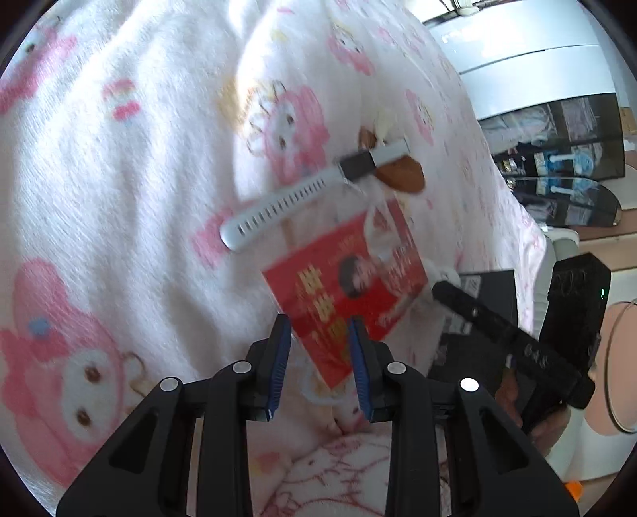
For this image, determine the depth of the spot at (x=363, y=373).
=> The camera is 8.0 centimeters from the spot at (x=363, y=373).
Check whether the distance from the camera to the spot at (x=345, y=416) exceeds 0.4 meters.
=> nope
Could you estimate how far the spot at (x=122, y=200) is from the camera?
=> Roughly 7.4 centimeters from the viewpoint.
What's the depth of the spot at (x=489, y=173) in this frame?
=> Somewhere near 75.2 centimeters.
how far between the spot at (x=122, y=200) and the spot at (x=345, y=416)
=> Looks like 18.7 centimeters.
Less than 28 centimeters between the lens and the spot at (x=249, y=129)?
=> yep
